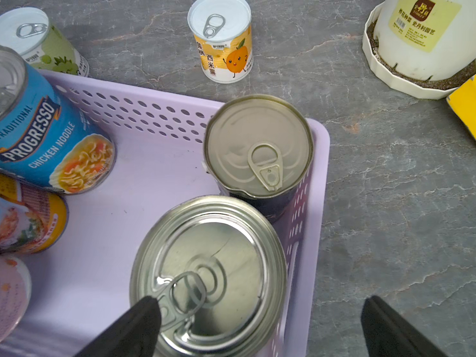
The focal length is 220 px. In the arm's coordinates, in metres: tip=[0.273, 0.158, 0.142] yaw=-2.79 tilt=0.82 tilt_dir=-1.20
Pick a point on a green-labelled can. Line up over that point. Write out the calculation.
Green-labelled can: at (22, 30)
Where the gripper would land: (260, 304)
Gap right in the image ≈ -0.280 m
Gap up in the image ≈ 0.261 m
Image right, in the arm's axes = (cos(yaw), sin(yaw)) = (cos(-2.79), sin(-2.79)) = (-0.939, -0.344)
Image up, in the arm's axes = (-sin(yaw), cos(yaw)) = (0.344, -0.939)
Move = gap right × image right + gap up × image up = -0.280 × (-0.939, -0.344) + 0.261 × (0.344, -0.939) = (0.353, -0.149) m
Goal = tip + move = (0.273, 0.158) + (0.353, -0.149) = (0.626, 0.009) m
Distance to move = √(0.353² + (-0.149)²) = 0.383 m
Already lined up (within 0.02 m)? 0.383 ≥ 0.02, so no
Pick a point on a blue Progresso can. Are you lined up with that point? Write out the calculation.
Blue Progresso can: at (18, 127)
Where the gripper would land: (260, 304)
Gap right in the image ≈ -0.187 m
Gap up in the image ≈ 0.110 m
Image right, in the arm's axes = (cos(yaw), sin(yaw)) = (cos(-2.79), sin(-2.79)) = (-0.939, -0.344)
Image up, in the arm's axes = (-sin(yaw), cos(yaw)) = (0.344, -0.939)
Move = gap right × image right + gap up × image up = -0.187 × (-0.939, -0.344) + 0.110 × (0.344, -0.939) = (0.213, -0.039) m
Goal = tip + move = (0.273, 0.158) + (0.213, -0.039) = (0.486, 0.119) m
Distance to move = √(0.213² + (-0.039)²) = 0.217 m
Lined up (within 0.02 m)? 0.217 ≥ 0.02, so no
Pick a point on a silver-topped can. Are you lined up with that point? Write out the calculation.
Silver-topped can: at (258, 143)
Where the gripper would land: (260, 304)
Gap right in the image ≈ -0.002 m
Gap up in the image ≈ 0.090 m
Image right, in the arm's axes = (cos(yaw), sin(yaw)) = (cos(-2.79), sin(-2.79)) = (-0.939, -0.344)
Image up, in the arm's axes = (-sin(yaw), cos(yaw)) = (0.344, -0.939)
Move = gap right × image right + gap up × image up = -0.002 × (-0.939, -0.344) + 0.090 × (0.344, -0.939) = (0.033, -0.084) m
Goal = tip + move = (0.273, 0.158) + (0.033, -0.084) = (0.306, 0.074) m
Distance to move = √(0.033² + (-0.084)²) = 0.090 m
Lined up (within 0.02 m)? 0.090 ≥ 0.02, so no
